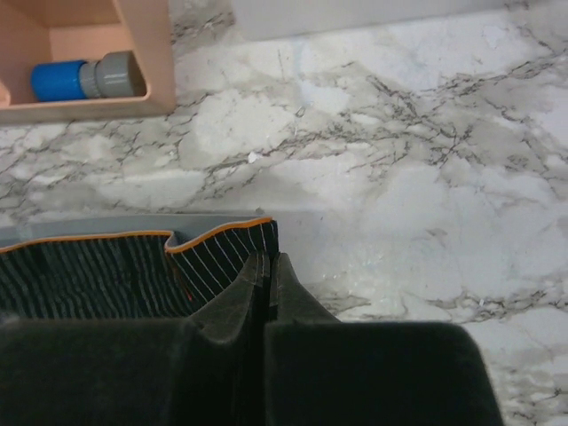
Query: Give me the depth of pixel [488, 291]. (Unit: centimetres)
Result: It's about 24.4 cm away.
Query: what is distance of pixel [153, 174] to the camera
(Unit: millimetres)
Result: Approximately 241 mm.
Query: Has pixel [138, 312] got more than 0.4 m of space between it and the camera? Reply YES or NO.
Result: NO
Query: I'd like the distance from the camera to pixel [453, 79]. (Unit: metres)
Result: It's roughly 0.230 m from the lens.
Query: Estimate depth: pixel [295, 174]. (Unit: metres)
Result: Close to 0.239 m.
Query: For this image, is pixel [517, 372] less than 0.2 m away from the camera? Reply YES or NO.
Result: NO
